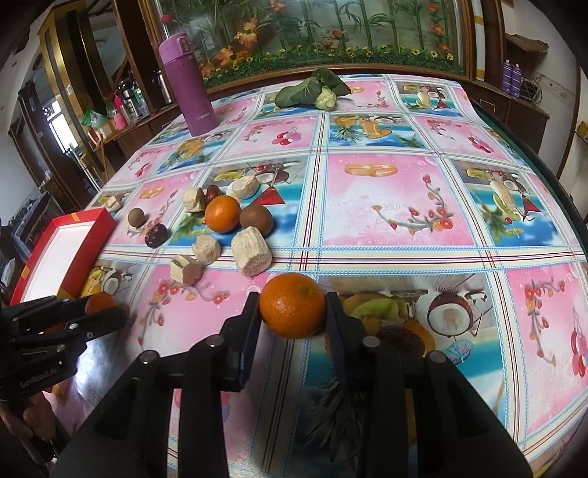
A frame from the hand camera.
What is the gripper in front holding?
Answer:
It is holding a round orange fruit between its black fingers.
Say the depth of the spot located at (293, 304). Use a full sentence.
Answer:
The spot located at (293, 304) lies at roughly 103 millimeters from the camera.
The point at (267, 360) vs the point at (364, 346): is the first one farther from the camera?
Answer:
Yes
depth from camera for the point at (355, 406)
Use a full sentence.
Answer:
The picture puts the point at (355, 406) at a depth of 89 millimeters.
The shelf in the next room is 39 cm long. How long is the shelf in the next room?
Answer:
The shelf in the next room is 39 cm long.
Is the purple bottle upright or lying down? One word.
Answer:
Upright
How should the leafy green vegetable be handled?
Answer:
Grip it gently by its firm pale base so the leaves don't tear.
